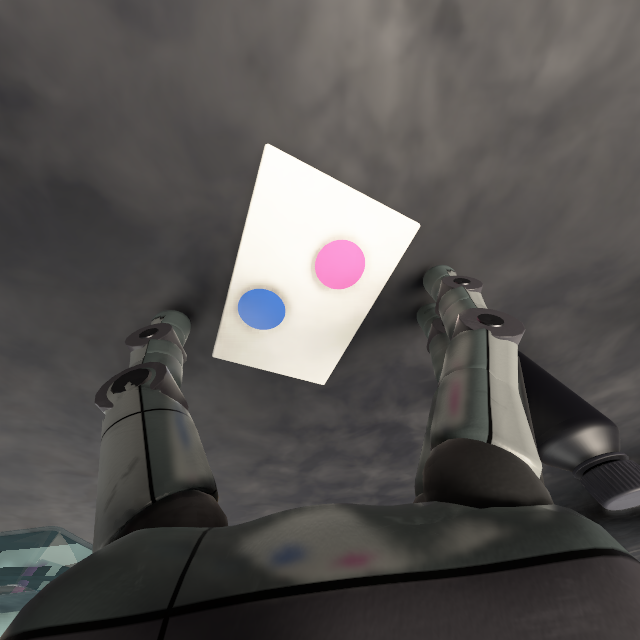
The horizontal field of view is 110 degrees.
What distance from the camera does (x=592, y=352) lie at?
6.78 inches

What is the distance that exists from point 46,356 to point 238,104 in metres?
0.180

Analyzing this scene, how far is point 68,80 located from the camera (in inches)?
3.15

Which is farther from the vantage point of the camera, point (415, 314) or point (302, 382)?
point (302, 382)

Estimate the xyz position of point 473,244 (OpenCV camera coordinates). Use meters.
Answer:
(0.083, -0.041, 0.122)

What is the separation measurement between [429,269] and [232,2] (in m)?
0.127

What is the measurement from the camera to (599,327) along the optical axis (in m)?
0.159

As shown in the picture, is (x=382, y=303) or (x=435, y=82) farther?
(x=382, y=303)

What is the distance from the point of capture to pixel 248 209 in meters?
0.105

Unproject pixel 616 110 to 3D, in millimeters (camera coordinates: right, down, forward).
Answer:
(127, -90, 96)

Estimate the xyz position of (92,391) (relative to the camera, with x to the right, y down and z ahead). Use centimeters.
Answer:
(-15.7, 4.9, 15.5)

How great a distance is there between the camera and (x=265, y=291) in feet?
0.391

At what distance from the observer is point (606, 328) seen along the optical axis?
6.31 inches

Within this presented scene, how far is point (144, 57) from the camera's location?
0.078 metres

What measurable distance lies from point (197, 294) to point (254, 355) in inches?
1.96

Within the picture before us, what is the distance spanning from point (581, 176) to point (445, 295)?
9.4cm

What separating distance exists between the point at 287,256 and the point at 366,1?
90 millimetres

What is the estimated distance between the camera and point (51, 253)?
0.108 metres

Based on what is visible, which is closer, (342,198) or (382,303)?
(342,198)

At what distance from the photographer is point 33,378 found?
5.74 inches

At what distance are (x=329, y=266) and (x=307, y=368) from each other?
7.4 cm
